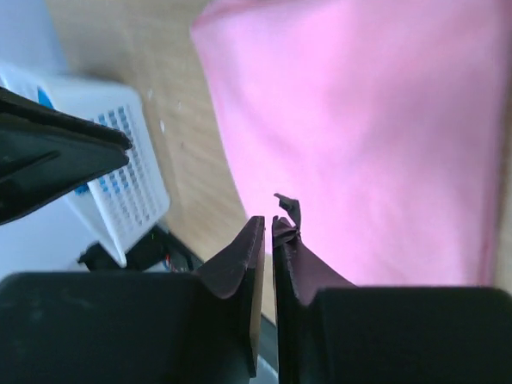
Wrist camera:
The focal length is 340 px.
Along the tool axis, the wrinkled pink fabric @ column 357, row 87 sits beyond the tool tip by 8 cm.
The sideways correction needed to align the end effector with the wrinkled pink fabric @ column 357, row 87 is 5 cm right.
